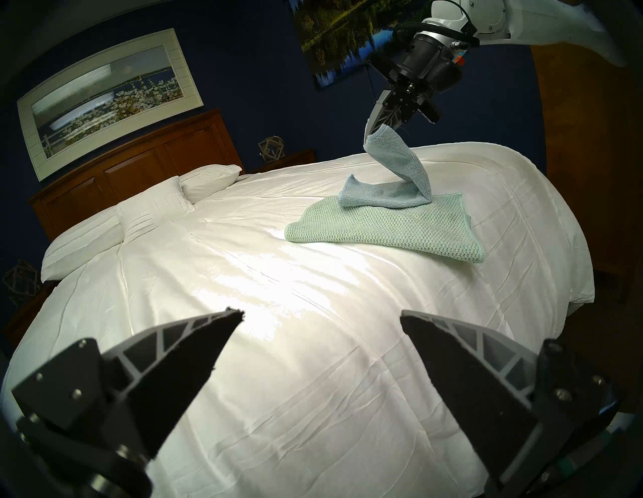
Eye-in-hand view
point-to-point distance the light blue plush towel at (382,195)–the pale mint green waffle towel at (389,228): 10 centimeters
point (267,389)–point (334,136) distance: 195 centimeters
the light blue plush towel at (382,195) depth: 40 centimeters
